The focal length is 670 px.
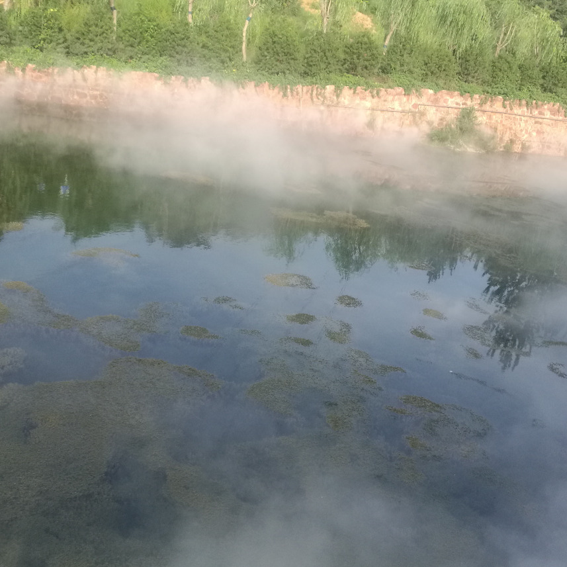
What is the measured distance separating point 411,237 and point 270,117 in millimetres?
12071

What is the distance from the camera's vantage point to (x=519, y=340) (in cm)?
1046

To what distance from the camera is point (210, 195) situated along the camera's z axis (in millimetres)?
15161

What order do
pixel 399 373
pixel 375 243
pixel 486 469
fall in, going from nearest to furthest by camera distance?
pixel 486 469
pixel 399 373
pixel 375 243

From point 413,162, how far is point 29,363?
56.2 ft

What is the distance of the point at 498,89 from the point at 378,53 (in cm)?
526

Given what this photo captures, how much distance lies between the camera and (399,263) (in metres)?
12.9

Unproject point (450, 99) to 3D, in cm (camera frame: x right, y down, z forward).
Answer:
(665, -730, 2658)

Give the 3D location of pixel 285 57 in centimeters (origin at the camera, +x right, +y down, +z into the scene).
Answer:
(8, -859, 2543)

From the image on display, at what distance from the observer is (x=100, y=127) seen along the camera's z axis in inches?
828

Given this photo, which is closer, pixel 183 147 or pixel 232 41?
pixel 183 147

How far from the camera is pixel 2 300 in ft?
29.5

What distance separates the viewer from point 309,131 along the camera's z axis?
972 inches

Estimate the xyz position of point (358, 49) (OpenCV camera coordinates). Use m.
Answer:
(2.93, -9.10, 26.01)

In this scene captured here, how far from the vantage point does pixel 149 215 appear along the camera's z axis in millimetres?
13359

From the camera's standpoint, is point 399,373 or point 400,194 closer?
point 399,373

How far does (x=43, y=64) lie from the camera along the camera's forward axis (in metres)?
23.0

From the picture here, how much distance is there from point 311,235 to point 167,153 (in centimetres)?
680

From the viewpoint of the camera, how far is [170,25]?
82.1 feet

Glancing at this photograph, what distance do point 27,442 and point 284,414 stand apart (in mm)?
2740

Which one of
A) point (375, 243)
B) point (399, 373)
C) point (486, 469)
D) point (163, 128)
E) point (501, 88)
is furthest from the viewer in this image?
point (501, 88)

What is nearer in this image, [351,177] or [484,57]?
[351,177]

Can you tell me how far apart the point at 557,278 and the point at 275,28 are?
57.5 feet
